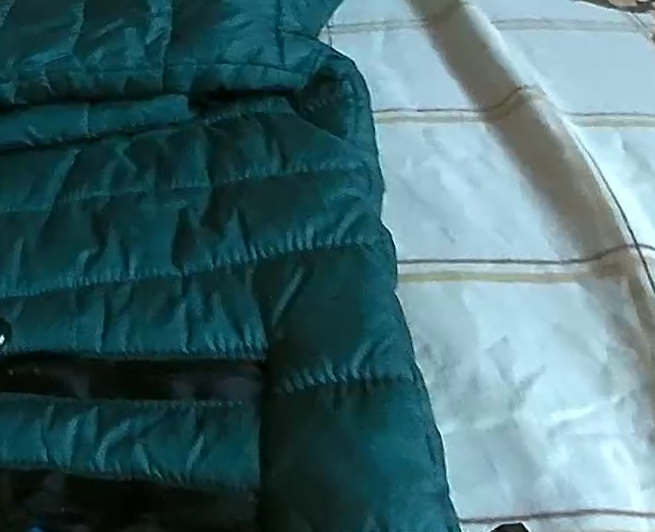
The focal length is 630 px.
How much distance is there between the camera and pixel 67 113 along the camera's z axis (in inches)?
10.49

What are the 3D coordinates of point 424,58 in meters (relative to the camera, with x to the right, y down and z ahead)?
(0.053, -0.112, 0.323)

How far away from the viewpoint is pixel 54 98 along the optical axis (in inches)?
10.28

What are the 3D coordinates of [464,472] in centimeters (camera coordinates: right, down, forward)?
(4.1, 5.9, 17.3)

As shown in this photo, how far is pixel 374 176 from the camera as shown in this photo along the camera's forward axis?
0.788 ft

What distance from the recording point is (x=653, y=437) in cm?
17.1

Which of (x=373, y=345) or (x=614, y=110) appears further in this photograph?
(x=614, y=110)

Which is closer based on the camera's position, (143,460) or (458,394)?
(143,460)

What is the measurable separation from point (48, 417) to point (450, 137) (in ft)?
0.661

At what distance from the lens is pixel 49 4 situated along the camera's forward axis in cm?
29.2

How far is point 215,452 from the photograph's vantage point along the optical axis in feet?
0.528

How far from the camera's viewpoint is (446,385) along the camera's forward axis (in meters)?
0.192

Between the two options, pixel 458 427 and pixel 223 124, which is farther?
pixel 223 124

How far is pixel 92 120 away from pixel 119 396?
0.148 metres

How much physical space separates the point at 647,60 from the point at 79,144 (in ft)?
0.993

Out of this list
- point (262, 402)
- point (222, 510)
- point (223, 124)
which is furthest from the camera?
point (223, 124)

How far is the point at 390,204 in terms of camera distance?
25.0cm

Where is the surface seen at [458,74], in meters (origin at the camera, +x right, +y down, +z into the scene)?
(0.068, -0.099, 0.308)

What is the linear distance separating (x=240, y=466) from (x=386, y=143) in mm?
167

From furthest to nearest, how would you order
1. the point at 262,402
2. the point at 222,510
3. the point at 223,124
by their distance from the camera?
1. the point at 223,124
2. the point at 262,402
3. the point at 222,510

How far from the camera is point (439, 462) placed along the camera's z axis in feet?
0.503

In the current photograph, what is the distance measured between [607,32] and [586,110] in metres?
0.093

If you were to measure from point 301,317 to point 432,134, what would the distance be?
0.133 m
